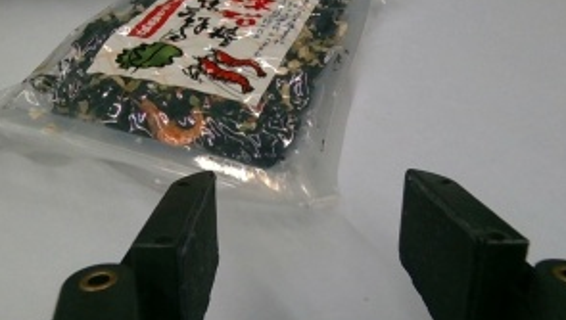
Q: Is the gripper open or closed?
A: It is open.
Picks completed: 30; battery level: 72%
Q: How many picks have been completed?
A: 30 picks
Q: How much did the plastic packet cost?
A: The photo doesn't show what the packet cost.
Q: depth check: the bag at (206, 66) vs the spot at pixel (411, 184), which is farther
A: The bag at (206, 66)
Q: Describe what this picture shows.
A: A clear plastic packet of dark food with a shrimp-like piece and a printed label lies on a pale surface, with two black gripper fingers in the foreground.
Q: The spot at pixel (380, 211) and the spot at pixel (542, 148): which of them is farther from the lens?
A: The spot at pixel (542, 148)
